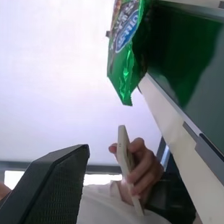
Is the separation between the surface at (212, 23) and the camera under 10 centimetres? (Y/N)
N
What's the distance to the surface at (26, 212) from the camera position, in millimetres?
Approximately 64 millimetres.
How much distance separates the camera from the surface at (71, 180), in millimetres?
Maybe 89 millimetres.
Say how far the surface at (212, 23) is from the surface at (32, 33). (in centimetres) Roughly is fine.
Approximately 83 centimetres.
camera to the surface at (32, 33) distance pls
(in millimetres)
Looks like 927 millimetres.
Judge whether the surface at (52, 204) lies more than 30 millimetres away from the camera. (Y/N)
Y
